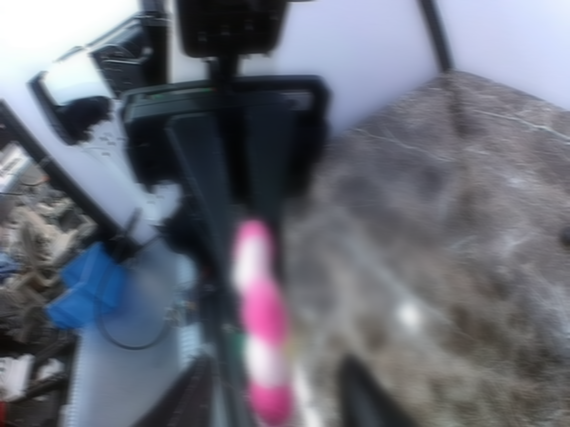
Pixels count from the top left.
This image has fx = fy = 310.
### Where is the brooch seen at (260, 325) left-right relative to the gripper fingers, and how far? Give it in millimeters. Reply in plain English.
The left/right gap between the gripper fingers and the brooch seen at (260, 325) measures 4 mm to the left.

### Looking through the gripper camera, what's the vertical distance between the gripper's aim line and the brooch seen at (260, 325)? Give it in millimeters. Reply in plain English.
From the hand camera's perspective, the brooch seen at (260, 325) is offset from the gripper centerline by 32 mm up.

